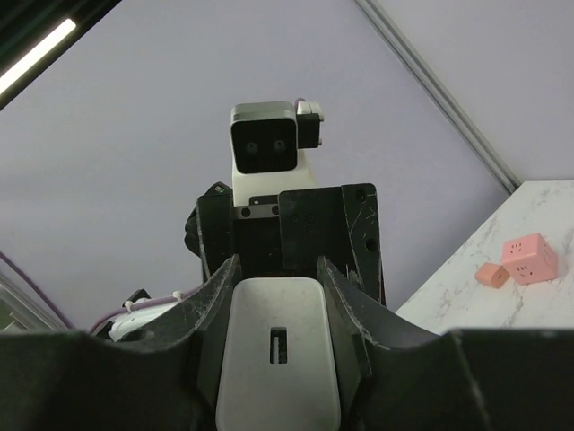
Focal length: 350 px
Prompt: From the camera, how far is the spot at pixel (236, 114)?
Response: 8.5 inches.

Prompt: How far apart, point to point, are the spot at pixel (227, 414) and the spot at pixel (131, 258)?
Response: 30.5 inches.

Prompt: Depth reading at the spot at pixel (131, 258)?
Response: 30.8 inches.

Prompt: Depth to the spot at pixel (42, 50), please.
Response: 85.2 inches.

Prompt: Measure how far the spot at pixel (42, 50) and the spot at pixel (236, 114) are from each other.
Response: 103.6 inches.

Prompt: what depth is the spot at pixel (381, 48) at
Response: 32.3 inches.

